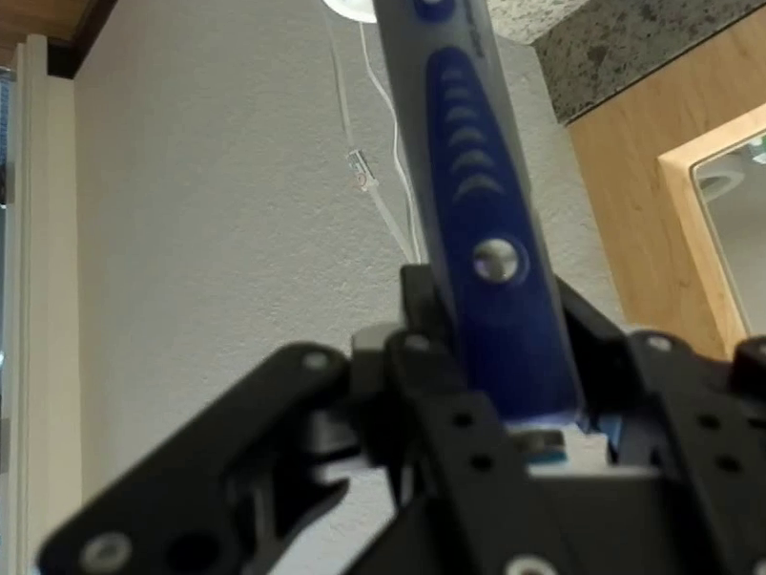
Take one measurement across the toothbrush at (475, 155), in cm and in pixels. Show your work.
Physical size ≈ 2.3 cm
Edge pixels: (410, 172), (520, 145)
Size in the image = √((520 - 410)² + (172 - 145)²) = 113 px
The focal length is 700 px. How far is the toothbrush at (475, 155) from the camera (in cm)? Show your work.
Distance from the camera = focal length · physical size / size in the image = 700 · 2.3 / 113 = 14.2 cm
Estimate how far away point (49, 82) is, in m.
1.73
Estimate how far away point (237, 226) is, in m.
0.99
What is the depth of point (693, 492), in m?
0.08
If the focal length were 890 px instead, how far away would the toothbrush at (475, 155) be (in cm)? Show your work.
Distance from the camera = focal length · physical size / size in the image = 890 · 2.3 / 113 = 18.1 cm
